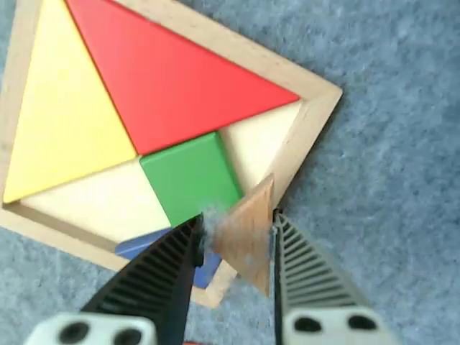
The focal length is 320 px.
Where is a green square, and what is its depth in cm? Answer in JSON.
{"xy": [190, 177], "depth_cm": 13.9}
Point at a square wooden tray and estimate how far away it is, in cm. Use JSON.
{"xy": [316, 100], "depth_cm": 12.4}
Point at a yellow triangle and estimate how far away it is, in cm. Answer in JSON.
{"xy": [65, 116], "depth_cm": 13.2}
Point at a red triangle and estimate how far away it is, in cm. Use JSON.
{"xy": [172, 78], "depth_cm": 12.3}
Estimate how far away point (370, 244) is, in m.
0.157
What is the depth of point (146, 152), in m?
0.135
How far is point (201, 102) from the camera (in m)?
0.126
